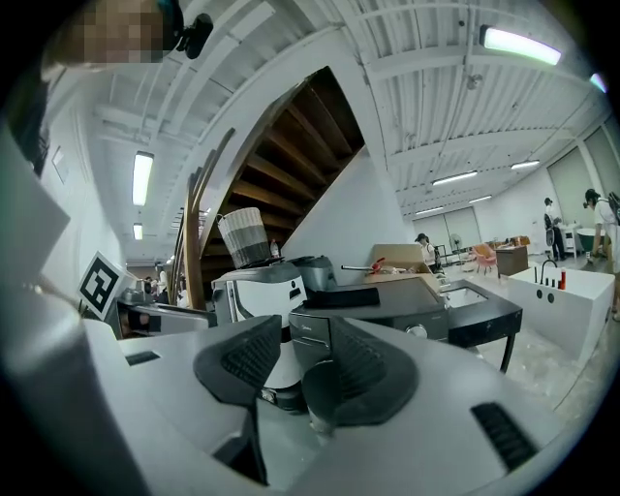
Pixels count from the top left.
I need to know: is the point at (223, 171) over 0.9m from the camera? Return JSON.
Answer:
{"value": true}
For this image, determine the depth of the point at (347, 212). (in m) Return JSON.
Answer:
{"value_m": 1.92}
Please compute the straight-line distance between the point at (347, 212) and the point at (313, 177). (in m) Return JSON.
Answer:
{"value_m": 0.64}
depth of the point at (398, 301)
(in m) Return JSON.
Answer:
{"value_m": 0.49}
